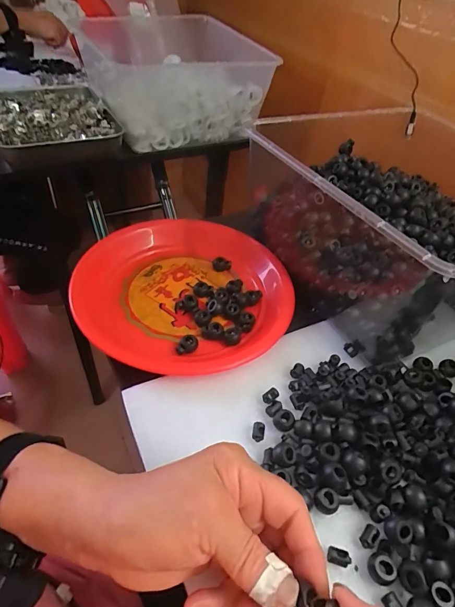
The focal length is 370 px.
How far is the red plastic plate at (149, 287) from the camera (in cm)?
40.5
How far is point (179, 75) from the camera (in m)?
0.666
